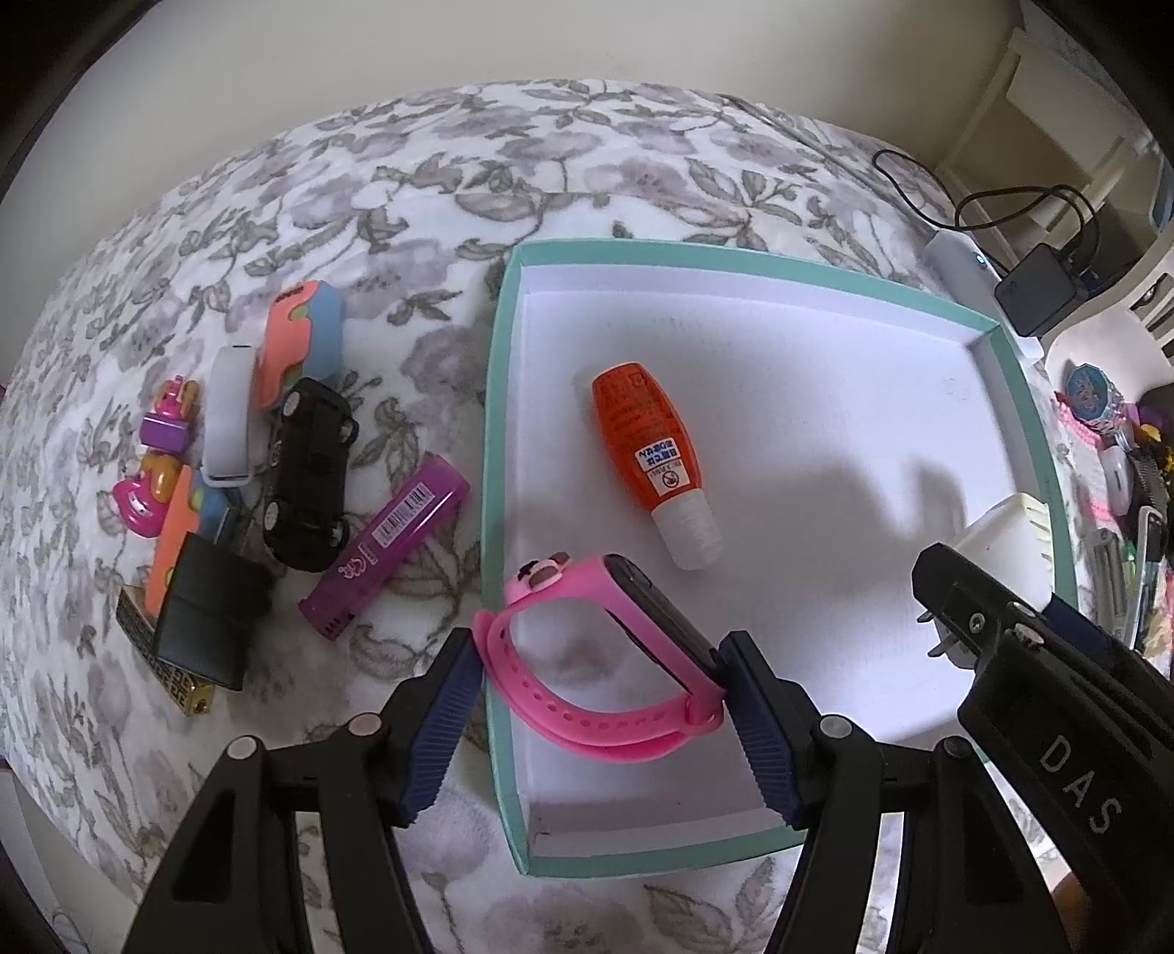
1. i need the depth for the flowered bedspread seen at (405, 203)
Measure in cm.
20.4 cm.
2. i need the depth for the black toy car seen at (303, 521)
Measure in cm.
13.4 cm.
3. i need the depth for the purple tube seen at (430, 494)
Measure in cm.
15.2 cm.
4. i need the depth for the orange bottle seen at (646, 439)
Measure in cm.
14.8 cm.
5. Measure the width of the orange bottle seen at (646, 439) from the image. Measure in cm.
2.5 cm.
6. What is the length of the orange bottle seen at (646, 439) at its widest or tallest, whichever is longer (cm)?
7.6 cm.
